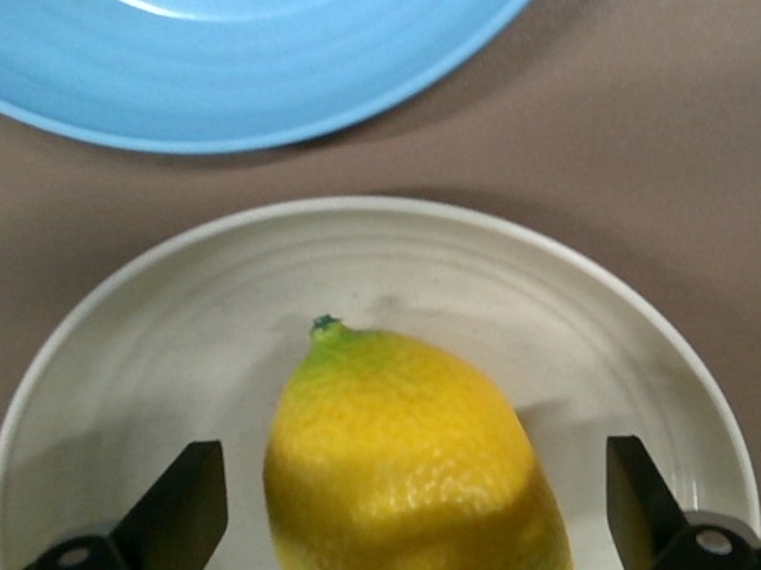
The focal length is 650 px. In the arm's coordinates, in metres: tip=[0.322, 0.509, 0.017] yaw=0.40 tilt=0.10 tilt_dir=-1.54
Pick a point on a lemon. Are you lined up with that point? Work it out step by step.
Lemon: pixel (415, 478)
Going straight down, the gripper lands at: (418, 446)
Offset right in the image ≈ 0.003 m
Offset up in the image ≈ 0.015 m (as if seen from straight overhead; perspective puts the point's pixel below the landing spot)
Image right, in the arm's axes = (cos(yaw), sin(yaw)) = (cos(0.40), sin(0.40)) = (0.921, 0.389)
Image up, in the arm's axes = (-sin(yaw), cos(yaw)) = (-0.389, 0.921)
Move = offset right × image right + offset up × image up = 0.003 × (0.921, 0.389) + 0.015 × (-0.389, 0.921) = (-0.003, 0.015) m
Goal = tip + move = (0.322, 0.509) + (-0.003, 0.015) = (0.319, 0.524) m
Length of the move = √((-0.003)² + 0.015²) = 0.015 m
Lined up (within 0.02 m)? 0.015 < 0.02, so yes
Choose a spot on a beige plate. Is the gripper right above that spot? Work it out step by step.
Beige plate: pixel (641, 343)
Going straight down, the gripper lands at: (418, 446)
Offset right in the image ≈ 0.055 m
Offset up in the image ≈ 0.028 m
Image right, in the arm's axes = (cos(yaw), sin(yaw)) = (cos(0.40), sin(0.40)) = (0.921, 0.389)
Image up, in the arm's axes = (-sin(yaw), cos(yaw)) = (-0.389, 0.921)
Move = offset right × image right + offset up × image up = 0.055 × (0.921, 0.389) + 0.028 × (-0.389, 0.921) = (0.040, 0.047) m
Goal = tip + move = (0.322, 0.509) + (0.040, 0.047) = (0.362, 0.556) m
Length of the move = √(0.040² + 0.047²) = 0.062 m
Lined up (within 0.02 m)? 0.062 ≥ 0.02, so no
